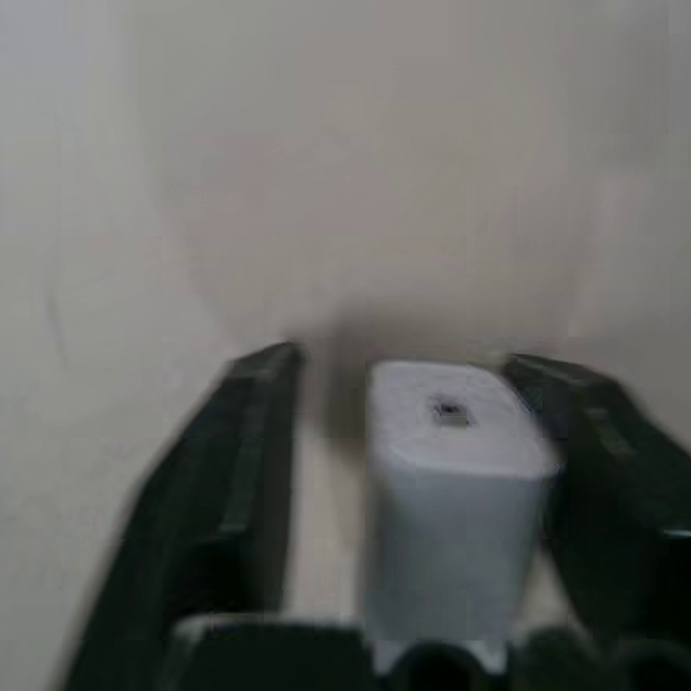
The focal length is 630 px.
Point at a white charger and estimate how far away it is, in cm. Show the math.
Location: (459, 486)
Endpoints: (366, 501), (544, 508)
Size in the image = √((544 - 366)² + (508 - 501)²) = 178 px
Real size ≈ 2.2 cm
Depth = focal length · real size / size in the image = 630 · 2.2 / 178 = 7.8 cm
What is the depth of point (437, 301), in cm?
10.5
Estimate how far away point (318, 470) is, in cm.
11.3
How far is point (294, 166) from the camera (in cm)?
10.0
